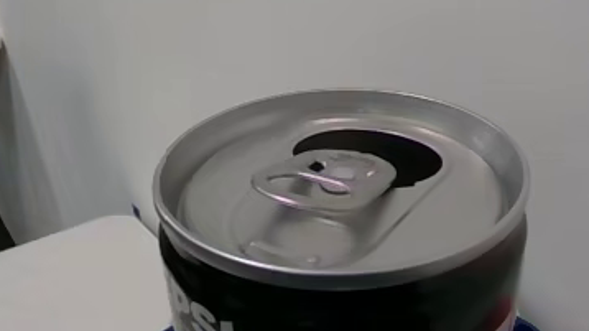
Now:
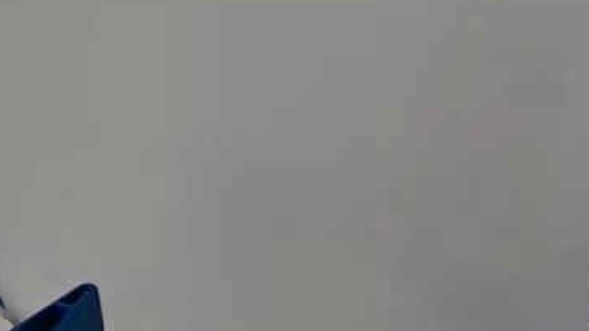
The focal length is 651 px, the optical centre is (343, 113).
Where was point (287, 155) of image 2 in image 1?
[342, 61]
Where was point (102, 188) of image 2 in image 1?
[224, 101]
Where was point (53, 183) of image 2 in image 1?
[189, 102]
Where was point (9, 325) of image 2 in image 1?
[141, 226]
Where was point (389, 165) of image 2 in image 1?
[398, 61]
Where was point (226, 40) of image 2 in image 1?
out of view
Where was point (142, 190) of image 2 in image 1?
[251, 98]
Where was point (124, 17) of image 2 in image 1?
out of view
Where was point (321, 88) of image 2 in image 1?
[363, 13]
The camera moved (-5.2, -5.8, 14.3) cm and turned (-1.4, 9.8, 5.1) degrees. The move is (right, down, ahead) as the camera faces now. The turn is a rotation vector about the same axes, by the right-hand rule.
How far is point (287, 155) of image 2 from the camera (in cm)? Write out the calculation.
Match in image 1: (342, 61)
Lens distortion: small
Without the rotation = (342, 61) rotated by (1.4, -9.8, -5.1) degrees = (224, 49)
Parallax in y = 49 - 155 = -106 px
Pixels from centre = 49 - 113 = -64 px
Depth = (focal length · move down - pixels from centre · move ahead) / parallax = (651 · (-5.8) - (-64) · 14.3) / (-106) = (-3775.8 - (-915.2)) / (-106) = -2860.6 / (-106) = 27.0 cm
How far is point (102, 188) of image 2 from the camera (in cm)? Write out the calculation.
Match in image 1: (224, 101)
Lens distortion: small
Without the rotation = (224, 101) rotated by (1.4, -9.8, -5.1) degrees = (103, 100)
Parallax in y = 100 - 188 = -88 px
Pixels from centre = 100 - 113 = -13 px
Depth = (focal length · move down - pixels from centre · move ahead) / parallax = (651 · (-5.8) - (-13) · 14.3) / (-88) = (-3775.8 - (-185.9)) / (-88) = -3589.9 / (-88) = 40.8 cm
